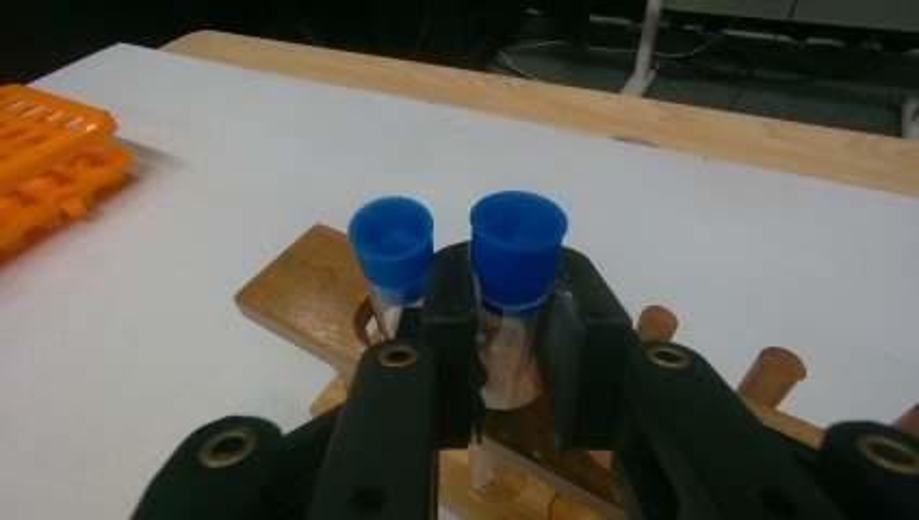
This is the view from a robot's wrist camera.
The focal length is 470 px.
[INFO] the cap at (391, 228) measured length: 1.8 cm
